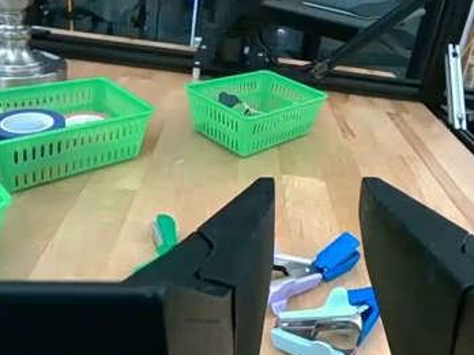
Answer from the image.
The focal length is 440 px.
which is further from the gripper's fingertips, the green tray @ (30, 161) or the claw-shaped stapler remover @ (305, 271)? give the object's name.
the green tray

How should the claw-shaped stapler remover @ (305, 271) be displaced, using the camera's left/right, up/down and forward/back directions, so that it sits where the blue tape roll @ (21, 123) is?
25.9 cm to the left, 11.1 cm up and 7.4 cm forward

